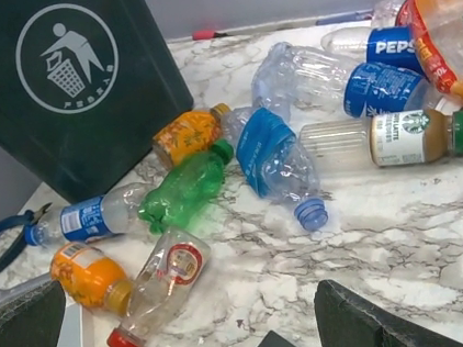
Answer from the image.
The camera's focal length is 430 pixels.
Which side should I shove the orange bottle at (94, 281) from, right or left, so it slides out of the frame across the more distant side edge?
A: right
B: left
B
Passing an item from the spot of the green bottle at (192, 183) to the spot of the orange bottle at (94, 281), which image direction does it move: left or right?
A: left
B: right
A
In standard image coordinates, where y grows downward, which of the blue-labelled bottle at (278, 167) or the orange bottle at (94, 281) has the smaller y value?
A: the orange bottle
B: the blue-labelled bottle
B
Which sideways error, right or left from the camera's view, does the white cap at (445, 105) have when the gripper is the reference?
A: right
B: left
A
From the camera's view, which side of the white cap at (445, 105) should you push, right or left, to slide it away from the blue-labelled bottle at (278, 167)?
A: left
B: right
A
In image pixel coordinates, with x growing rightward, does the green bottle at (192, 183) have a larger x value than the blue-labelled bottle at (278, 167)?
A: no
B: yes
A
